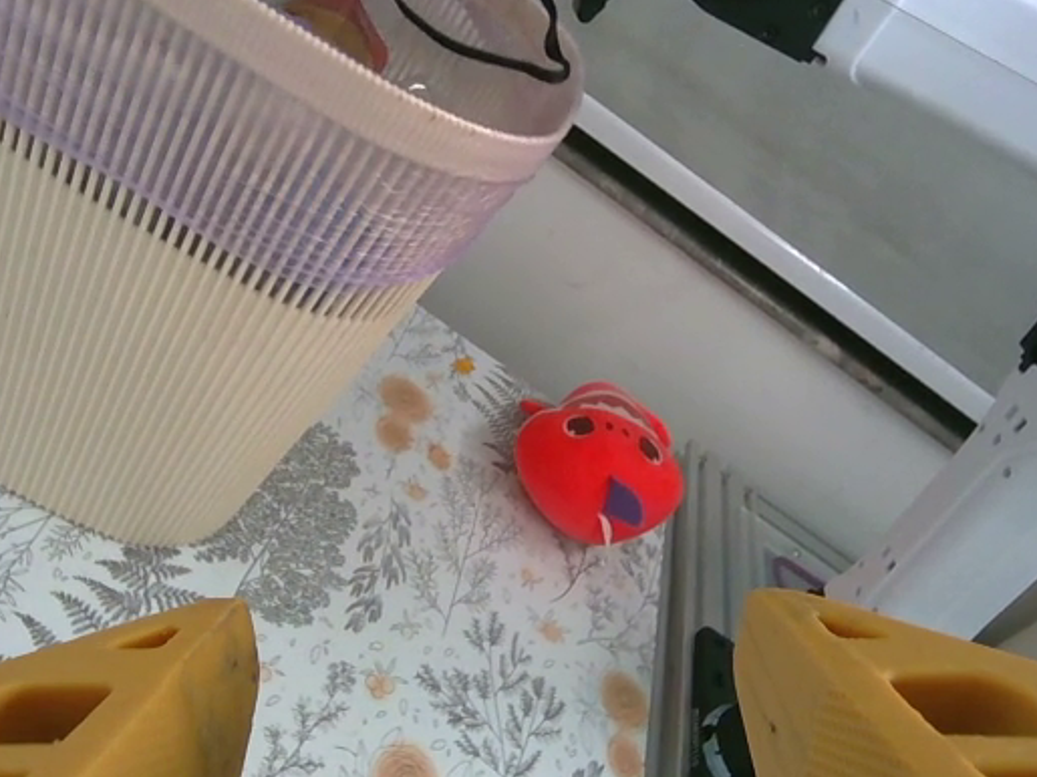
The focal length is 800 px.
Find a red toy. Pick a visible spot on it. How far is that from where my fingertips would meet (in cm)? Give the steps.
Where the fingertips would meet: at (496, 633), depth: about 9.3 cm
Red toy: at (599, 470), depth: about 55.6 cm
Forward = object depth - fingertip depth = 55.6 - 9.3 = 46.3 cm
Right of the fingertips: about 8.1 cm
Down from the fingertips: about 5.7 cm
Distance = sqrt(forward^2 + right^2 + down^2) = sqrt(46.3^2 + 8.1^2 + 5.7^2) = 47.3 cm
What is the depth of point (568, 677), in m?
0.52
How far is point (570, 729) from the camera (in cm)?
48.7
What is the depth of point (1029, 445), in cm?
34.8
